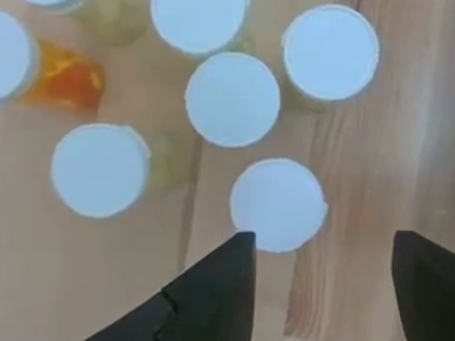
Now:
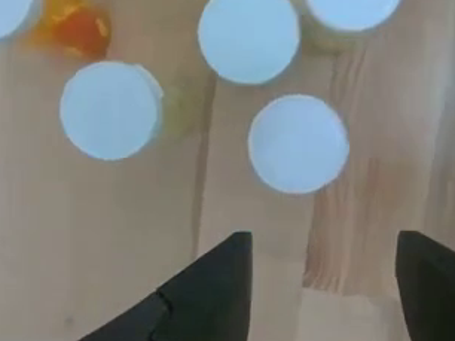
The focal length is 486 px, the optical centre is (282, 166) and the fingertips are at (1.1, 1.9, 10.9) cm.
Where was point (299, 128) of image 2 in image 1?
[279, 189]
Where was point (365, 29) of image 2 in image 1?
[341, 98]
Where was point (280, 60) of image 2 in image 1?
[262, 126]
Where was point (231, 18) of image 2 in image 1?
[216, 86]
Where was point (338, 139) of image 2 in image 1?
[317, 199]
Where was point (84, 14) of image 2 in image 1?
[77, 69]
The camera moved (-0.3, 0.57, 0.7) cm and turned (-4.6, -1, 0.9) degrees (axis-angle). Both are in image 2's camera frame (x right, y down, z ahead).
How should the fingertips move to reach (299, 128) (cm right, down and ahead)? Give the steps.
Same point in image 1: (279, 189)
Lens distortion: small
Corrected for the turn = (279, 189) rotated by (4.6, 1, -0.9) degrees = (288, 150)
Shift in y = 150 - 128 = 22 px
Pixels from centre = 150 - 166 = -16 px
Depth = (focal length * move down - pixels from centre * move ahead) / shift = (486 * 0.57 - (-16) * 0.7) / 22 = (277.02 - (-11.2)) / 22 = 288.22 / 22 = 13.1 cm
Right of the camera = (x - centre x) * depth / focal length = (299 - 282) * 13.1 / 486 = 0.5 cm
Down from the camera = (y - centre y) * depth / focal length = (128 - 166) * 13.1 / 486 = -1.0 cm
From the fingertips = (right, down, depth) - fingertips = (0.5, -1.0, 13.1) - (1.1, 1.9, 10.9) = (-0.6, -2.9, 2.2) cm
Between the fingers? no
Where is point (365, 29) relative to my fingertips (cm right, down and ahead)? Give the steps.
Same point in image 1: (341, 98)
Lens distortion: small
Corrected for the turn = (341, 98) rotated by (4.6, 1, -0.9) degrees = (349, 56)
Shift in y = 56 - 29 = 27 px
Pixels from centre = 56 - 166 = -110 px
Depth = (focal length * move down - pixels from centre * move ahead) / shift = (486 * 0.57 - (-110) * 0.7) / 27 = (277.02 - (-77)) / 27 = 354.02 / 27 = 13.1 cm
Right of the camera = (x - centre x) * depth / focal length = (365 - 282) * 13.1 / 486 = 2.2 cm
Down from the camera = (y - centre y) * depth / focal length = (29 - 166) * 13.1 / 486 = -3.7 cm
From the fingertips = (right, down, depth) - fingertips = (2.2, -3.7, 13.1) - (1.1, 1.9, 10.9) = (1.1, -5.6, 2.2) cm
Between the fingers? no
